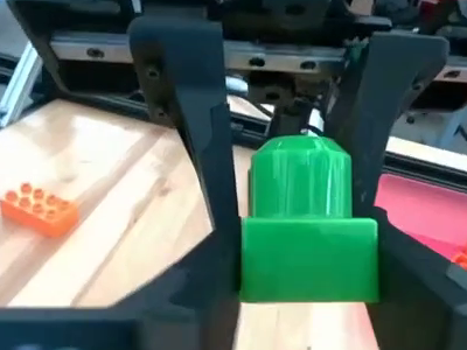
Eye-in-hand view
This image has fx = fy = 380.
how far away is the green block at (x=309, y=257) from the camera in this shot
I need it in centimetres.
9
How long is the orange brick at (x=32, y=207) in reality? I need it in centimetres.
7
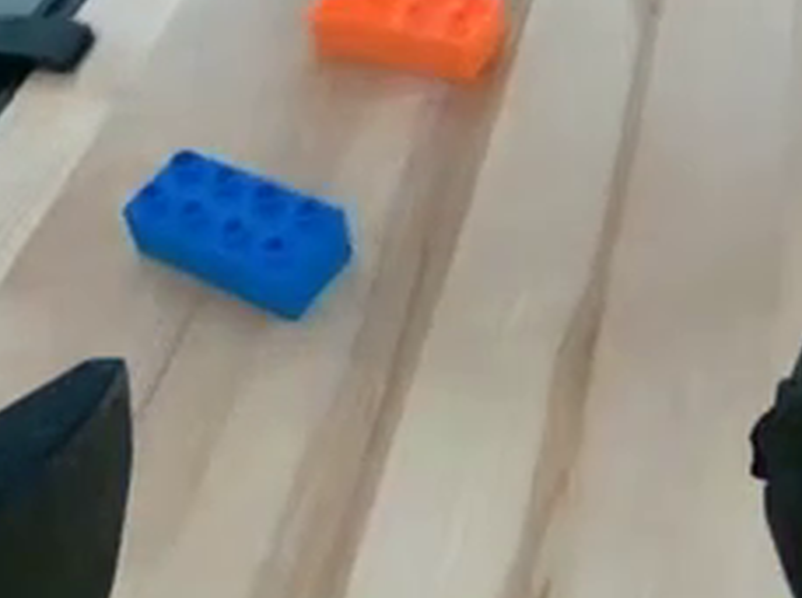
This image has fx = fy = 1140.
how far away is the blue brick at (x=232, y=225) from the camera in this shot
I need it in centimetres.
33
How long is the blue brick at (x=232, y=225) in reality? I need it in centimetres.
6
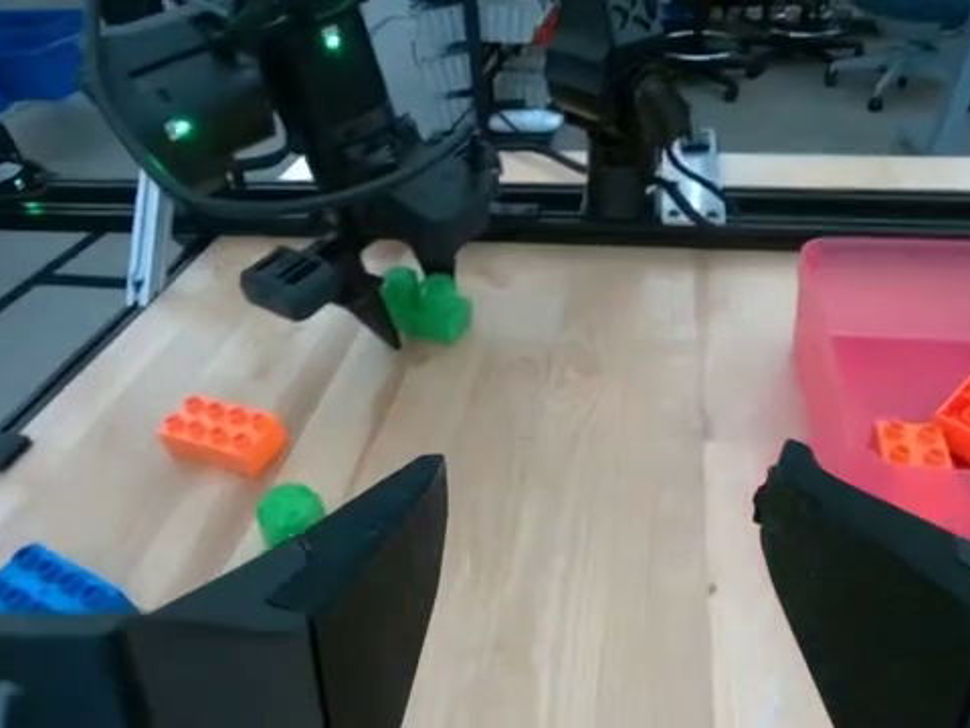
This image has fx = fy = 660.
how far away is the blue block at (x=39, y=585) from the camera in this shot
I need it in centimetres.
29
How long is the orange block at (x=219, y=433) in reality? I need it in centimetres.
7
